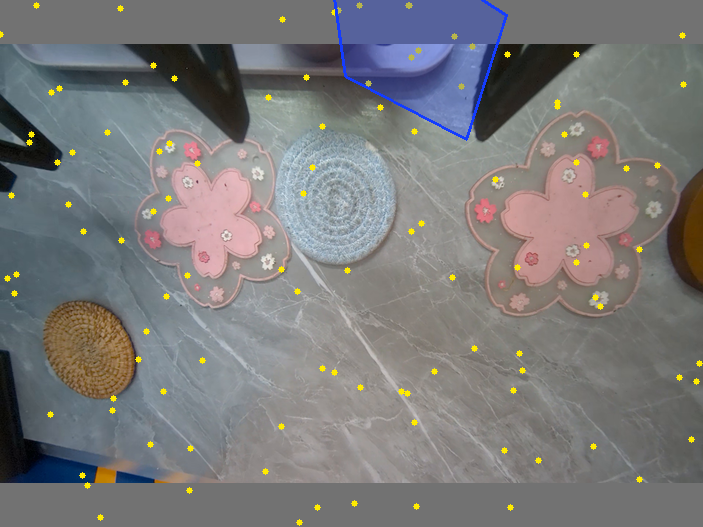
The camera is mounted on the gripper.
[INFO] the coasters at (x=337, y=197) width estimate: 108 millimetres
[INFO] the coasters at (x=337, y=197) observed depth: 216 millimetres
